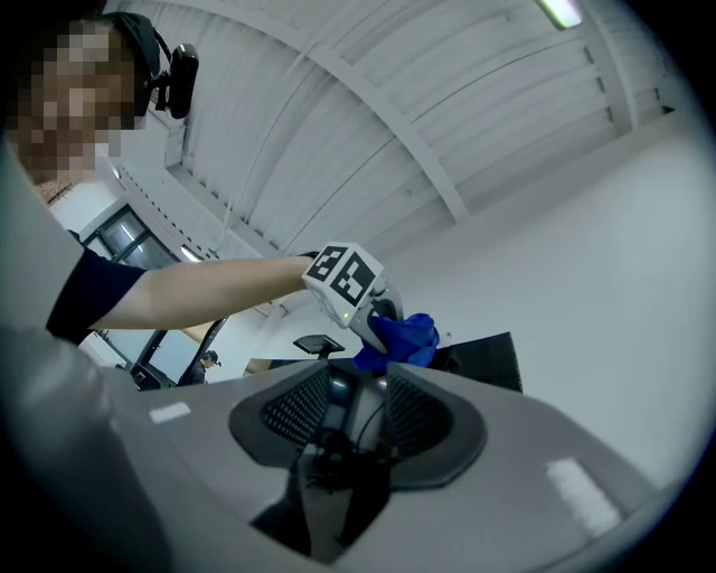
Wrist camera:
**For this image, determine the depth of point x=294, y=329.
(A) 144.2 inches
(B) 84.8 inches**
B

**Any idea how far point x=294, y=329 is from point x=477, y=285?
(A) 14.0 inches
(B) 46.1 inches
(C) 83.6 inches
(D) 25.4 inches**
C

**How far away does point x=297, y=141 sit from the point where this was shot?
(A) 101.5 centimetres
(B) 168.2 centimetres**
A

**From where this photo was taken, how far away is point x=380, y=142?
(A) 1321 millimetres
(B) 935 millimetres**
B

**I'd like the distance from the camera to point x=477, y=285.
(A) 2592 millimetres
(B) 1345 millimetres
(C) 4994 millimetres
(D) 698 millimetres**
D

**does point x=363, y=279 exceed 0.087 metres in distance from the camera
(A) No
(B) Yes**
B

